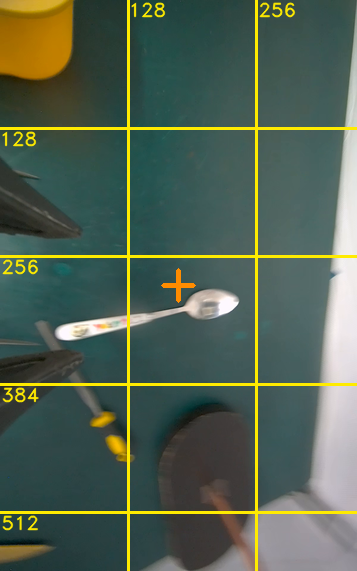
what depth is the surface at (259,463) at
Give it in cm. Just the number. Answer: 33.9
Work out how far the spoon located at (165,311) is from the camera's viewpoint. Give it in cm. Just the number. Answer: 24.4
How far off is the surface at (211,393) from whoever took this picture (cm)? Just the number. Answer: 28.8
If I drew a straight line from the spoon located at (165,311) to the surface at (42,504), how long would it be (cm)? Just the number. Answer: 23.9
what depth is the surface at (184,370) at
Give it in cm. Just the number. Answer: 26.8
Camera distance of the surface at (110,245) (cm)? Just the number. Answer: 22.0
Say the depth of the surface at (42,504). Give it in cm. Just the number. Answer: 21.4
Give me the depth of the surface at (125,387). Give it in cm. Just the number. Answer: 23.8
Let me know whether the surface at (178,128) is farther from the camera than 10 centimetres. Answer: Yes
